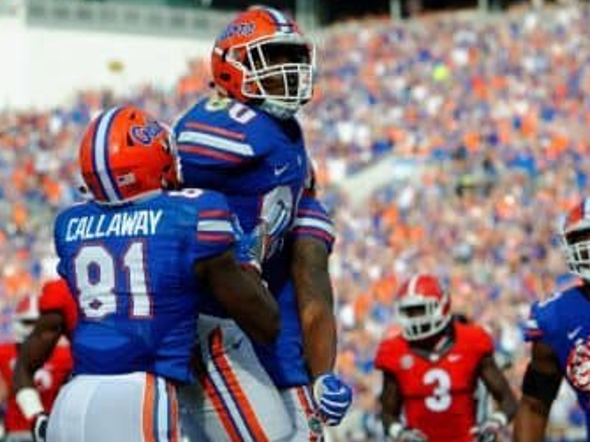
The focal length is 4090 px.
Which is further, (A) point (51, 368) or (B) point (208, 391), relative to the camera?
(A) point (51, 368)

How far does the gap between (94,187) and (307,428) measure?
4.68 ft

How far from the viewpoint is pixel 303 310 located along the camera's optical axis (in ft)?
47.3

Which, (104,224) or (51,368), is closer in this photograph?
(104,224)

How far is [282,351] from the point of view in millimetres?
14206

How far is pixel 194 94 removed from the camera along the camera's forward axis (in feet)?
233

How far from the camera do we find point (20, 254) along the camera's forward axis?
61.1m

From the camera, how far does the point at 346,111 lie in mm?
65550

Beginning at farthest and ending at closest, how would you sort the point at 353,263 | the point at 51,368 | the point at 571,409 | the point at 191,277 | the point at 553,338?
the point at 353,263 > the point at 571,409 > the point at 51,368 > the point at 553,338 > the point at 191,277

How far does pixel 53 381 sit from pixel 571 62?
3503cm

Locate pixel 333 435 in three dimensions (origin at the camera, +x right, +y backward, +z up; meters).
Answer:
(0.44, -46.67, -2.45)

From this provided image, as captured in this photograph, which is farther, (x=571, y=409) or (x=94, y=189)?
(x=571, y=409)

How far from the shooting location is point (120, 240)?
42.6 feet

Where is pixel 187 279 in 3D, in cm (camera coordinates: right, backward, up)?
(-34, -1293, -18)

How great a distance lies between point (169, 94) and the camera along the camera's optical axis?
7408 centimetres

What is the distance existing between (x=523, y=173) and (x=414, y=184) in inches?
123

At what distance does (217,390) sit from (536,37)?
52.6 m

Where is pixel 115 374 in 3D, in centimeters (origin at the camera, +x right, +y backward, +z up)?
(-57, -1299, -49)

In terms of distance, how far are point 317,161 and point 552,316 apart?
146 ft

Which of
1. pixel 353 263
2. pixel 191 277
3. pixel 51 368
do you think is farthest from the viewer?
pixel 353 263

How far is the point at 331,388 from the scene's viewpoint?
13.9m

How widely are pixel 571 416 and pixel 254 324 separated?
30.3m

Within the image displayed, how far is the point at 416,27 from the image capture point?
2865 inches
